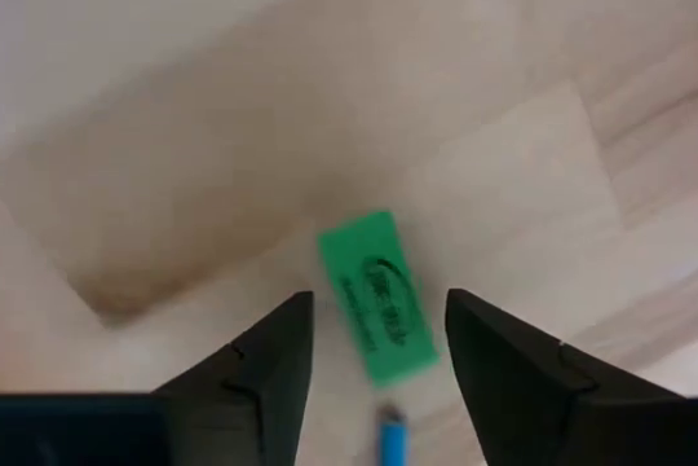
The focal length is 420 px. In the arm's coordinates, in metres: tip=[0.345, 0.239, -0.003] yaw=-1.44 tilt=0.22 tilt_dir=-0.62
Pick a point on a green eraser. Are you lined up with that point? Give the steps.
Green eraser: at (378, 297)
Where the gripper would land: (379, 306)
Offset right in the image ≈ -0.001 m
Offset up in the image ≈ 0.003 m
Image right, in the arm's axes = (cos(yaw), sin(yaw)) = (cos(-1.44), sin(-1.44)) = (0.130, -0.991)
Image up, in the arm's axes = (-sin(yaw), cos(yaw)) = (0.991, 0.130)
Move = offset right × image right + offset up × image up = -0.001 × (0.130, -0.991) + 0.003 × (0.991, 0.130) = (0.003, 0.001) m
Goal = tip + move = (0.345, 0.239) + (0.003, 0.001) = (0.348, 0.240) m
Distance to move = √(0.003² + 0.001²) = 0.003 m
Lined up (within 0.02 m)? 0.003 < 0.02, so yes
